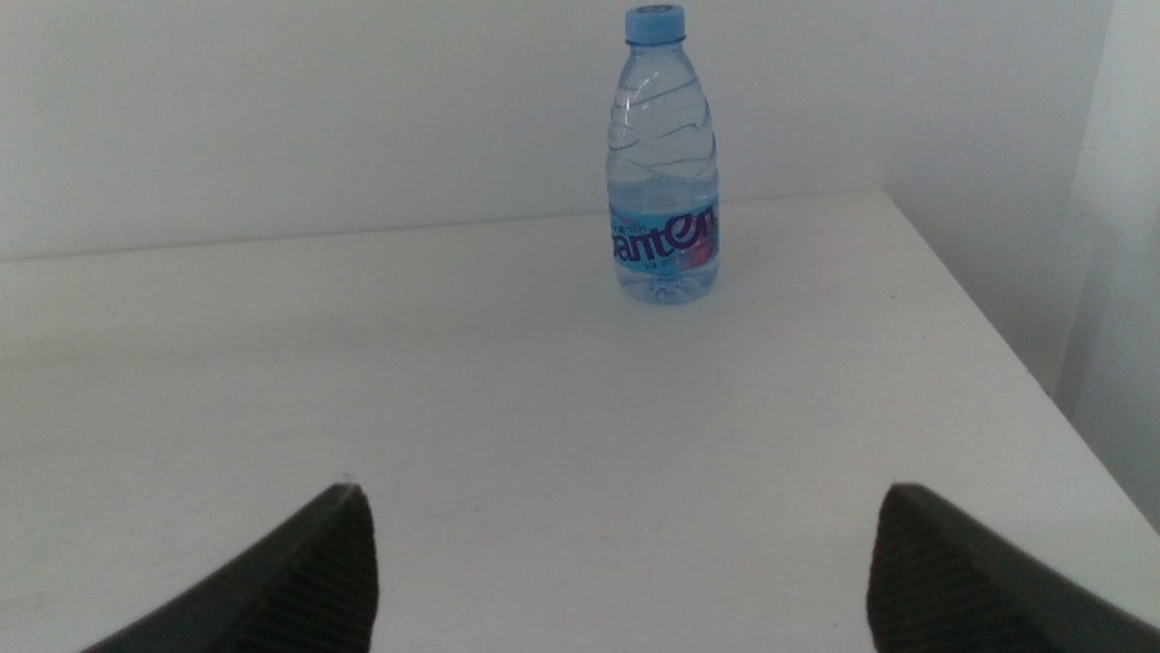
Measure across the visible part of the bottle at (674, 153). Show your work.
Actual span ≈ 6.1 cm
Edges: (607, 158), (715, 151)
Span in the image = √((715 − 607)² + (158 − 151)²) = 108 px
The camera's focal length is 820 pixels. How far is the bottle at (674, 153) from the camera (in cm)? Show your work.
Distance from the camera = focal length × actual span ÷ span in the image = 820 × 6.1 ÷ 108 = 46.3 cm
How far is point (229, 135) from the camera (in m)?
0.61
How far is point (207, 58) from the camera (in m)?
0.57
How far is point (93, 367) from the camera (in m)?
0.49
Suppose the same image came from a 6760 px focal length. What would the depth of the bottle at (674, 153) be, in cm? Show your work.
Distance from the camera = focal length × actual span ÷ span in the image = 6760 × 6.1 ÷ 108 = 381.8 cm
